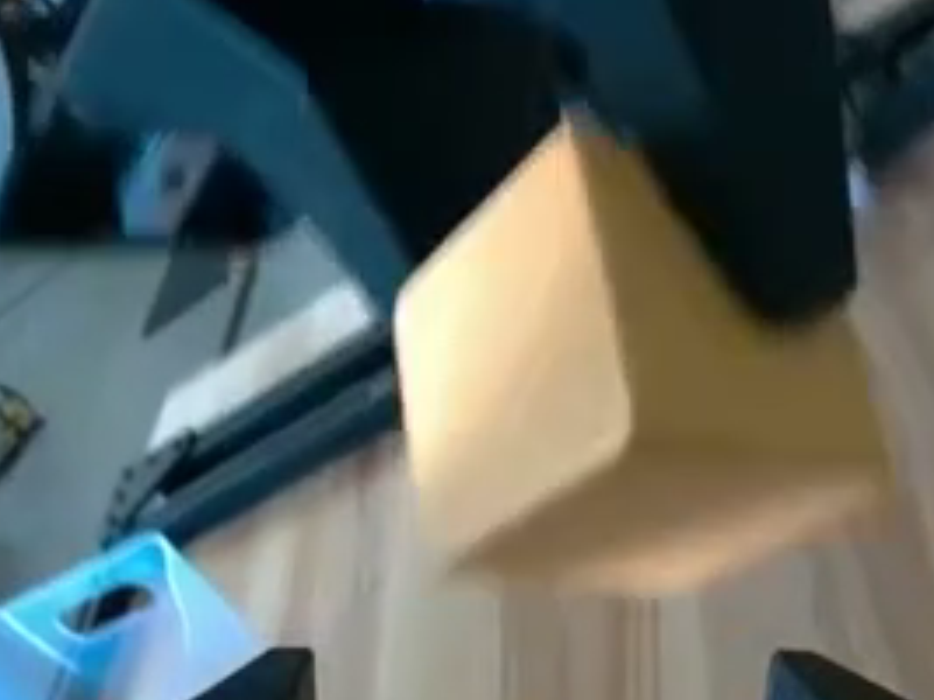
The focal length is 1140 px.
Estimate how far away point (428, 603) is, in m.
0.46
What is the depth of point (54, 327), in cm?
455.0
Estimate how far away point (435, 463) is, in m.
0.10
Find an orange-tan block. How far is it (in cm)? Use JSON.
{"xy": [645, 435], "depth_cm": 8.1}
